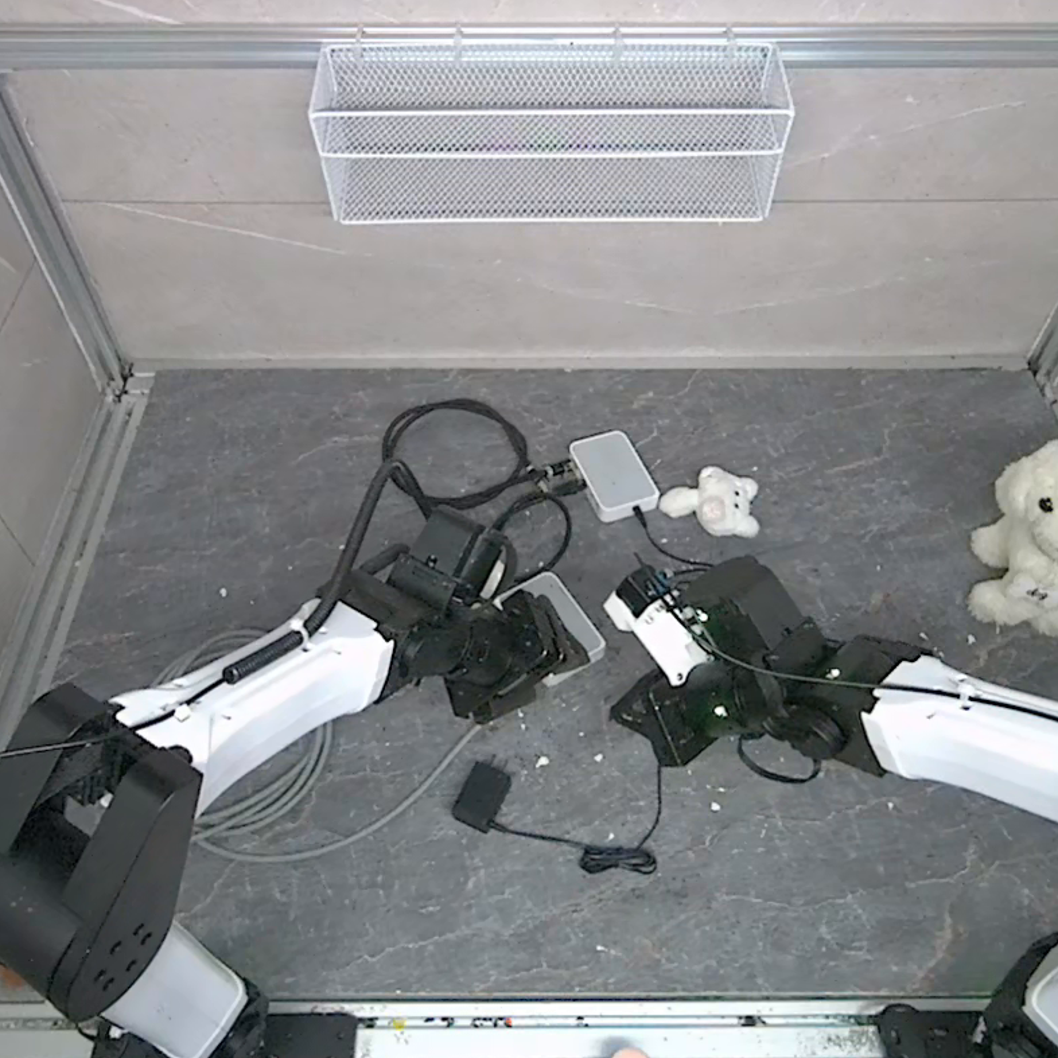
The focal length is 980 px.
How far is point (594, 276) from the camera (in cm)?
117.7
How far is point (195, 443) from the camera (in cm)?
116.5
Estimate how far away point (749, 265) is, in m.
1.161
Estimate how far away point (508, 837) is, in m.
0.862
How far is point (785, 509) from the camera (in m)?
1.099
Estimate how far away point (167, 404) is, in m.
1.204
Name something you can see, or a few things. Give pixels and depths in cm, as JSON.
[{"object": "large coiled black cable", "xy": [421, 409], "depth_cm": 118.7}, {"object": "white wire mesh basket", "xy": [548, 144], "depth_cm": 96.3}, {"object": "small white plush toy", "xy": [719, 501], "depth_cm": 105.2}]
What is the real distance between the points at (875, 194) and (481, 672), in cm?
70.5
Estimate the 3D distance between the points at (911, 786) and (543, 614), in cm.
38.9
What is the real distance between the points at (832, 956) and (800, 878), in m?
0.063
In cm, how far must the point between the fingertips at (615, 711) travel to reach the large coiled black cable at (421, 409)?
47.9
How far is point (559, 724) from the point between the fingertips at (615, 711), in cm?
9.6
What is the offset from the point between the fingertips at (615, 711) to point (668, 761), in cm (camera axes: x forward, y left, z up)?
-9.9, -3.3, -1.2
